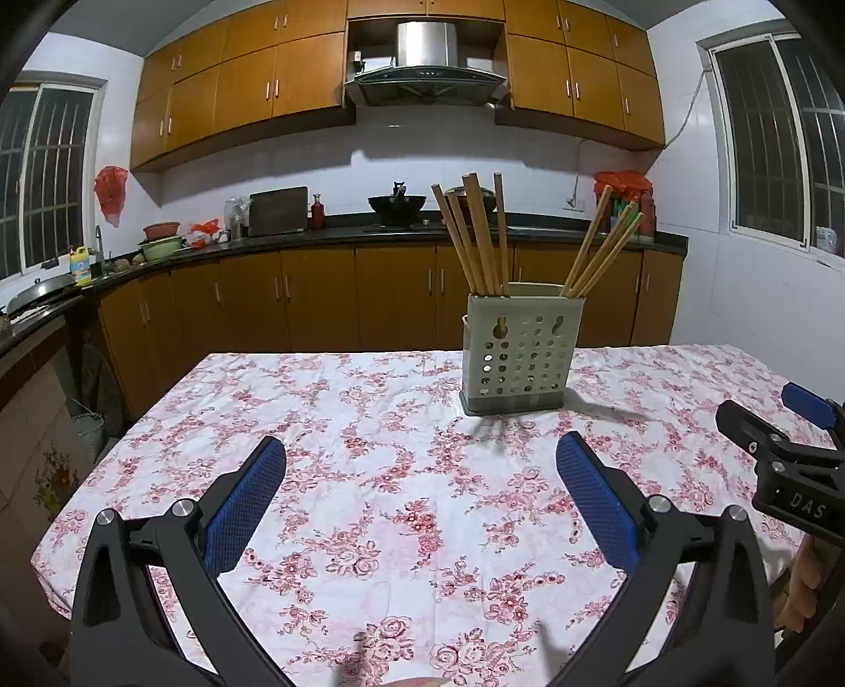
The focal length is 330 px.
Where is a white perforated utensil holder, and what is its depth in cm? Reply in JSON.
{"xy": [517, 363], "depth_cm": 36.3}
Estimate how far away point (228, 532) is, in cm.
6.6
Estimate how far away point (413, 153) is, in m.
1.829
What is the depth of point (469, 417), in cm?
38.0
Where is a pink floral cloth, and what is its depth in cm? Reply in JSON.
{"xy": [421, 540], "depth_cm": 22.3}
